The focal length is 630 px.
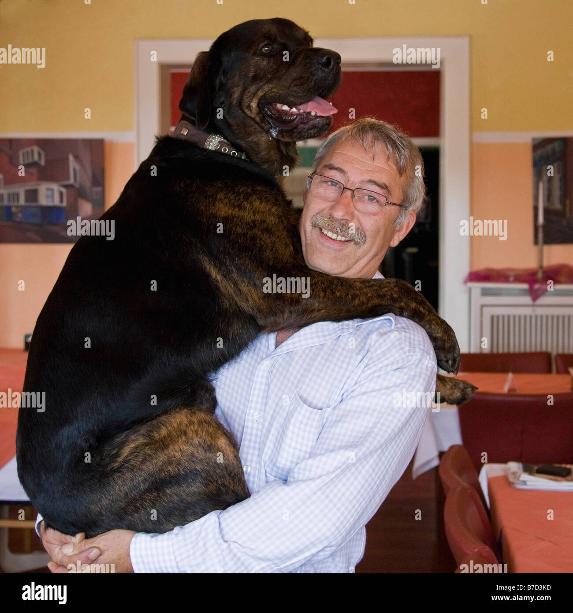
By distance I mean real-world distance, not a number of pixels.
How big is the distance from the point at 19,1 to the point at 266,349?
5.07 m

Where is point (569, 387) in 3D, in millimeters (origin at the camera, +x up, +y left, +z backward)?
(-443, -1550, -3430)

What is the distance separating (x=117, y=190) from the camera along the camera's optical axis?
5547 millimetres

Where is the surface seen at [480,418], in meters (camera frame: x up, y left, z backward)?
(-0.48, -0.83, -2.67)

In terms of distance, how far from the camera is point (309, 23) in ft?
16.9

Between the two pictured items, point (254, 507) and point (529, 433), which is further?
point (529, 433)

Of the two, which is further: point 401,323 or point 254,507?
point 401,323

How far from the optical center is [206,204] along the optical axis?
5.05 ft

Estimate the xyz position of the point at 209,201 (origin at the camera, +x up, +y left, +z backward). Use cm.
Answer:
(26, 19, -154)

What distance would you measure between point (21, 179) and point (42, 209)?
297 millimetres

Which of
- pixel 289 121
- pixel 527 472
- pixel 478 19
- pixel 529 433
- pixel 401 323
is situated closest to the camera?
pixel 401 323

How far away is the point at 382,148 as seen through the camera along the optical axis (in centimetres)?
151

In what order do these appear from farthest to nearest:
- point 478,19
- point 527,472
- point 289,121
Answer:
point 478,19, point 527,472, point 289,121

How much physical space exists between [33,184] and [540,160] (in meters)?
4.31

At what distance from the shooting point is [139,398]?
137 centimetres

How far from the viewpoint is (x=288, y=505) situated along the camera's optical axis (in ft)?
3.78

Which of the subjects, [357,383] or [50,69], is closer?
[357,383]

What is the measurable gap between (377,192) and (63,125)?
4635 millimetres

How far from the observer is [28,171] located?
5.34m

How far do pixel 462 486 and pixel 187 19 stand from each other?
4.67 metres

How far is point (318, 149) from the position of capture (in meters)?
1.71

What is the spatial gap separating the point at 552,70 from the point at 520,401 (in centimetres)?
371

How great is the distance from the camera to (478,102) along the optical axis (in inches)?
207
